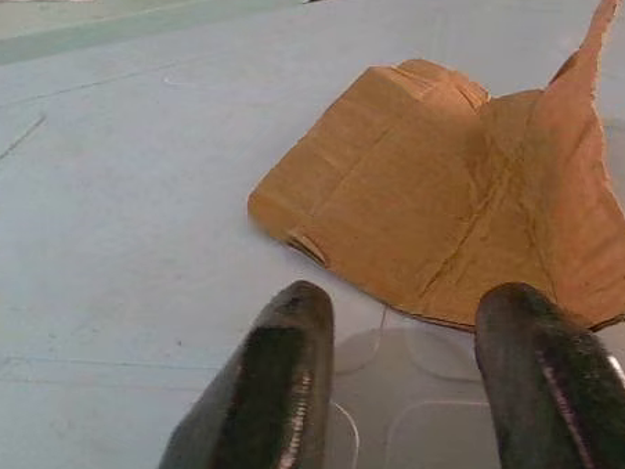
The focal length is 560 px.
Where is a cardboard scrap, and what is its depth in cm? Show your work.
Pixel: (436, 191)
Edges: (262, 181), (605, 148)
Size in the image = √((605 − 262)² + (181 − 148)²) = 345 px
Physical size ≈ 8.5 cm
Depth = focal length × physical size ÷ size in the image = 560 × 8.5 ÷ 345 = 13.8 cm
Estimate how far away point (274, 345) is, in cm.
7.2
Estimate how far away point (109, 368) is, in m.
0.112
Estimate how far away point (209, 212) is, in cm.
15.2
